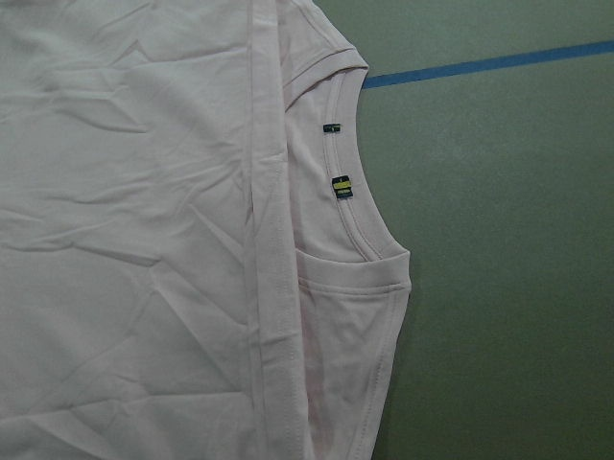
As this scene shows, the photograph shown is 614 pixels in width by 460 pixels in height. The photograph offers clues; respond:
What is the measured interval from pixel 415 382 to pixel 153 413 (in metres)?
0.158

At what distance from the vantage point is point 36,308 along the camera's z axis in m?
0.314

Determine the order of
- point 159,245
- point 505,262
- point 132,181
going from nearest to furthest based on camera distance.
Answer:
point 505,262 → point 159,245 → point 132,181

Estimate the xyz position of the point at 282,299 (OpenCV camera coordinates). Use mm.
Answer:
(-16, 45, 280)

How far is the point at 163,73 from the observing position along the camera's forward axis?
1.241ft

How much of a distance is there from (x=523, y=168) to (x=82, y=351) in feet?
1.032

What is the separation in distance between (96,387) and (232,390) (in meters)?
0.092

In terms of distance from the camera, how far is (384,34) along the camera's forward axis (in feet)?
1.151

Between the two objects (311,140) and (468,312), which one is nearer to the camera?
(468,312)

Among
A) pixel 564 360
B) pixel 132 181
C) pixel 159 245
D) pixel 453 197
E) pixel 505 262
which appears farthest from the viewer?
pixel 132 181

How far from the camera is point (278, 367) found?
266 millimetres

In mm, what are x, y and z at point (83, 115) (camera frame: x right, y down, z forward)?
(-190, -96, 376)

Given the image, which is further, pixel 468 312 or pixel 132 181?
pixel 132 181

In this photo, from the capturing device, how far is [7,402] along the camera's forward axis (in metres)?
0.290

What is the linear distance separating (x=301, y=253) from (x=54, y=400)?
186 millimetres

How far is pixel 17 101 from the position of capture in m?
0.398

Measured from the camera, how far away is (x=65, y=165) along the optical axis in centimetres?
35.9

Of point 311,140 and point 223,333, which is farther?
point 311,140

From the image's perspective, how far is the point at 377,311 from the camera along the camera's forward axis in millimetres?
270

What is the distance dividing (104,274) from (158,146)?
10.7cm

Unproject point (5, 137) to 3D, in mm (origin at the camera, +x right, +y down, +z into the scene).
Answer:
(-262, -79, 382)

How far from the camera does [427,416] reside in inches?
9.59

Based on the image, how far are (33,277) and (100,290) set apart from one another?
2.29 inches
